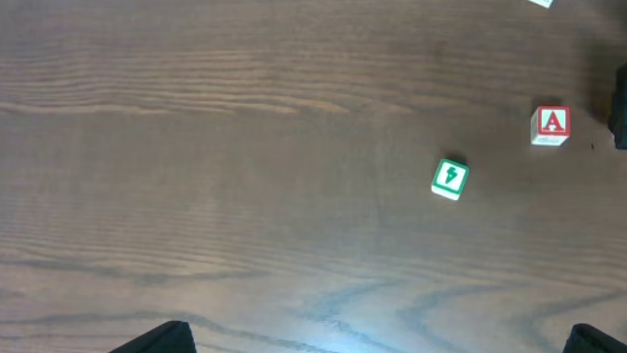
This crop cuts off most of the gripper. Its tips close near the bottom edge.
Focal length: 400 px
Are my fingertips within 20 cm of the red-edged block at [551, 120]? no
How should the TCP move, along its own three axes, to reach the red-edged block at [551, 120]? right 17.1 cm / down 2.8 cm / forward 31.2 cm
